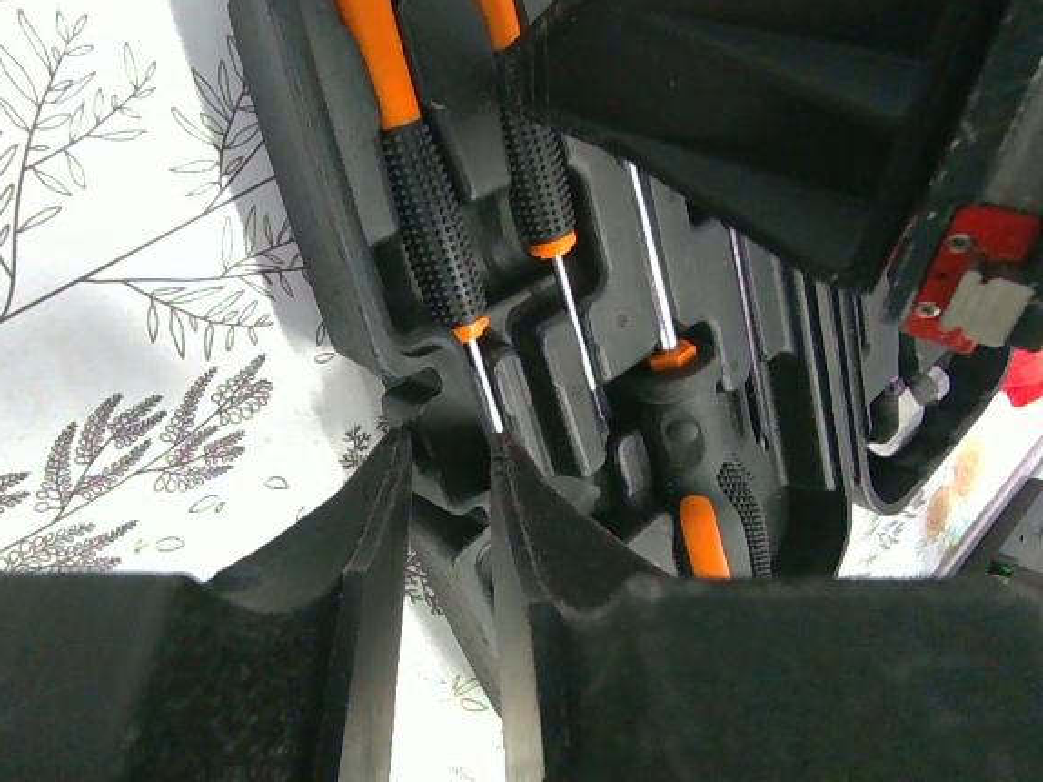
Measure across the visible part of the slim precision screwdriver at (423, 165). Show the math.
Actual span ≈ 1.1 cm
Opposite edges: (390, 176), (442, 159)
Span in pixels = √((442 - 390)² + (176 - 159)²) = 55 px
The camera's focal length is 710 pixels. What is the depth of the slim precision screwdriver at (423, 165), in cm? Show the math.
Distance from the camera = focal length · actual span / span in pixels = 710 · 1.1 / 55 = 14.2 cm
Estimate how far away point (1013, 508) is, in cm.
42.4
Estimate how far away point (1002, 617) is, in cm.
3.3
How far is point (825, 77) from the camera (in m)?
0.09
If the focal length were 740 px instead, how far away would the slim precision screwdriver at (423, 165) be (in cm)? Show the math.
Distance from the camera = focal length · actual span / span in pixels = 740 · 1.1 / 55 = 14.8 cm
